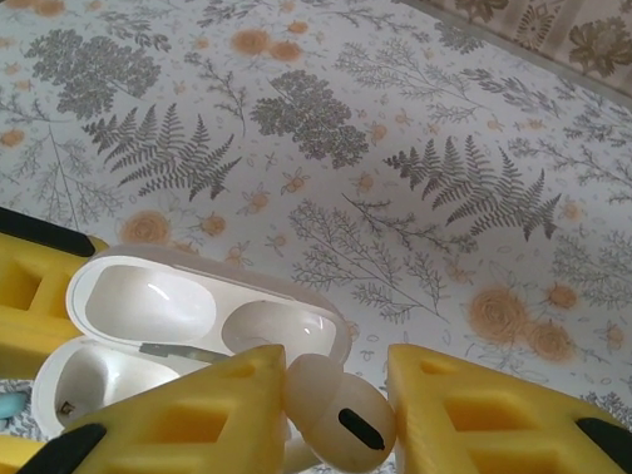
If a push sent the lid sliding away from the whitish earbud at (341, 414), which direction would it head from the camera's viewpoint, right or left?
left
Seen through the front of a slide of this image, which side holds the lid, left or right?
left
